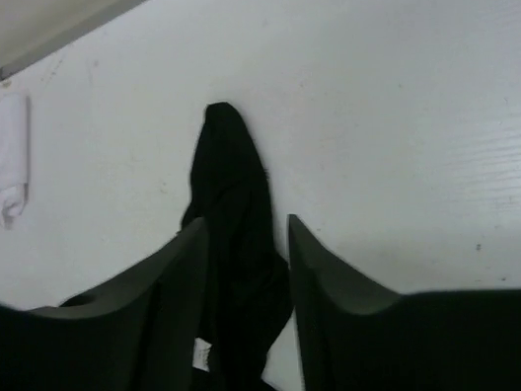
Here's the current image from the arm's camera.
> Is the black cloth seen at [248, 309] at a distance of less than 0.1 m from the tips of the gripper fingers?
Nope
